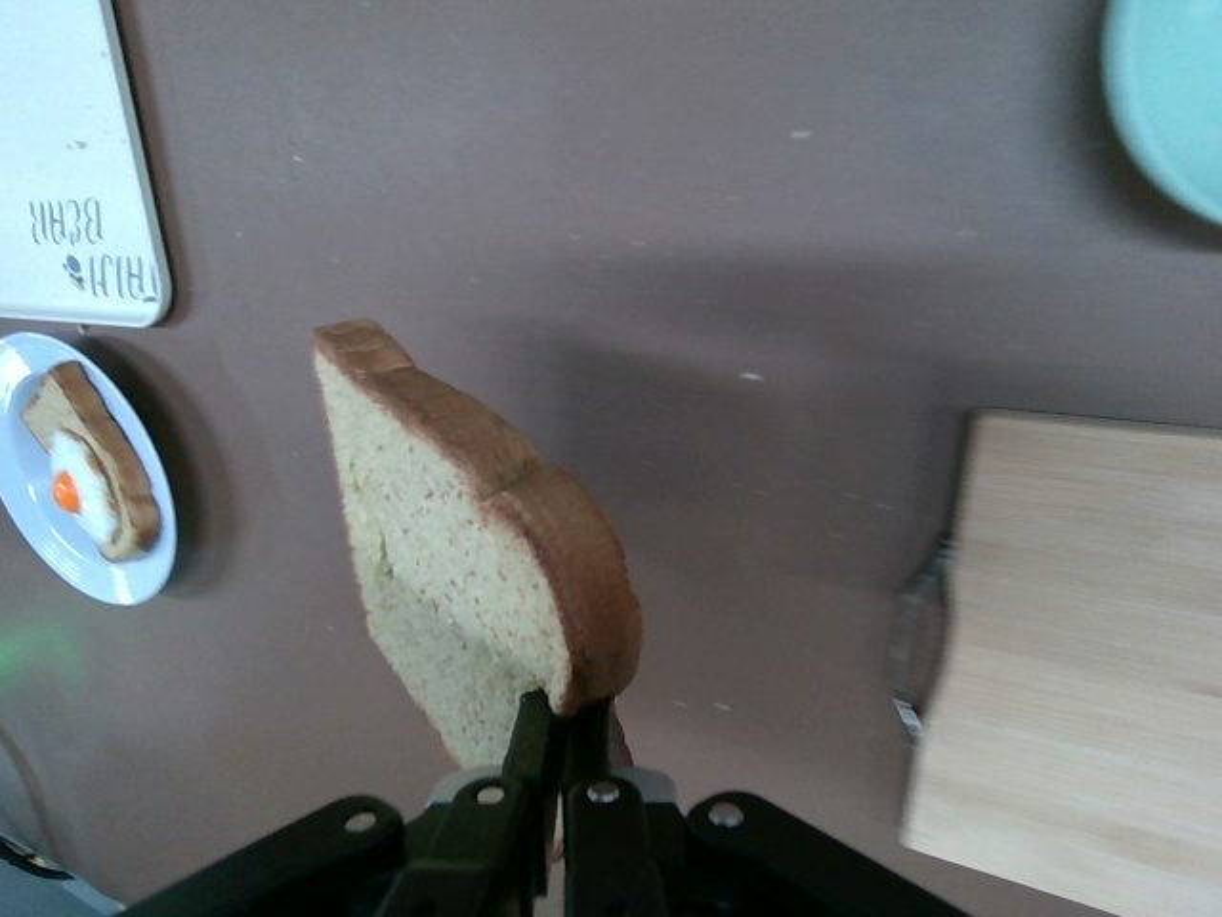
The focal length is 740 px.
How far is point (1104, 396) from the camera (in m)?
0.299
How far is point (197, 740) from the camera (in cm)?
67.1
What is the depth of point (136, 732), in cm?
71.3
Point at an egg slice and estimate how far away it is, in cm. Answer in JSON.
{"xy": [83, 495], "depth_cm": 53.4}
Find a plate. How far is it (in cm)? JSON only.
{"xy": [52, 533], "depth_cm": 61.0}
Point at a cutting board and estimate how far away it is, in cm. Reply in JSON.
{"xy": [1066, 765], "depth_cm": 34.1}
